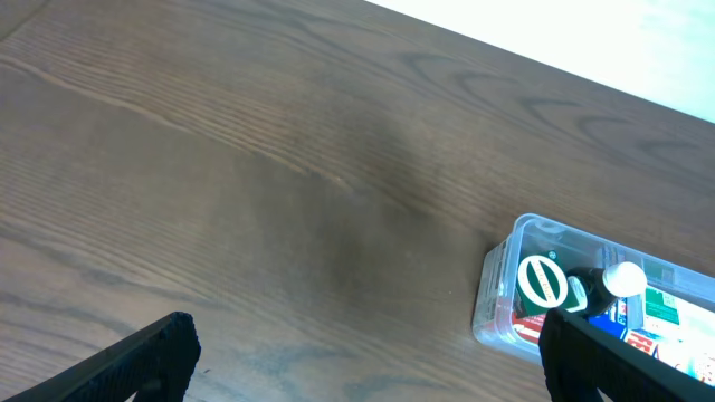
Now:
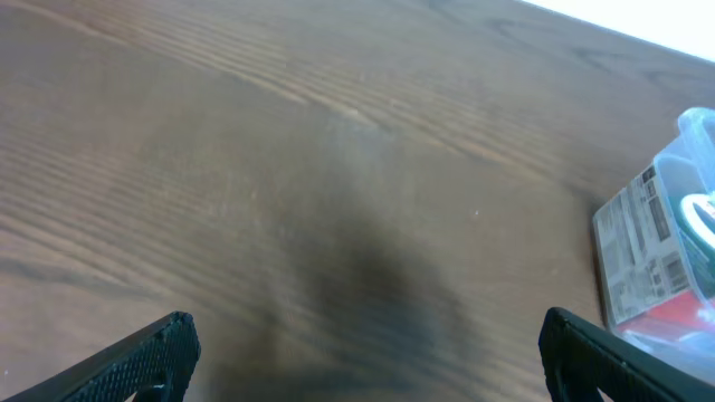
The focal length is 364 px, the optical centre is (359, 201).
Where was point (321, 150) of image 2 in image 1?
[315, 211]
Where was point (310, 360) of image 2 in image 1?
[304, 340]
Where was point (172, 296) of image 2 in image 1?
[235, 307]
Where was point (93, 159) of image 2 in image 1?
[184, 224]
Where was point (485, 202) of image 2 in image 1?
[416, 246]
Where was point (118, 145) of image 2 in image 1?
[197, 214]
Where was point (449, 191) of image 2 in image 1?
[393, 239]
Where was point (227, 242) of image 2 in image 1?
[261, 276]
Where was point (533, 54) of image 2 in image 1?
[484, 109]
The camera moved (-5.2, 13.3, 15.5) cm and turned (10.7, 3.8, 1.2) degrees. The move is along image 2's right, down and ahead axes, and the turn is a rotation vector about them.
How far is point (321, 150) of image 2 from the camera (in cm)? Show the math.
In image 1: (315, 211)
Lens distortion: small
Corrected for the turn = (315, 211) rotated by (-10.7, -3.8, -1.2) degrees = (290, 282)
Disparity in y = 282 - 150 = 132 px
Pixels from centre = 282 - 201 = 81 px
Depth = (focal length · move down - pixels from centre · move ahead) / disparity = (364 · 13.3 - 81 · 15.5) / 132 = (4841.2 - 1255.5) / 132 = 3585.7 / 132 = 27.2 cm
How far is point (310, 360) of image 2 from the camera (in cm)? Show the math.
In image 1: (304, 340)
Lens distortion: small
Corrected for the turn = (304, 340) rotated by (-10.7, -3.8, -1.2) degrees = (276, 429)
Disparity in y = 429 - 360 = 69 px
Pixels from centre = 429 - 201 = 228 px
Depth = (focal length · move down - pixels from centre · move ahead) / disparity = (364 · 13.3 - 228 · 15.5) / 69 = (4841.2 - 3534) / 69 = 1307.2 / 69 = 18.9 cm
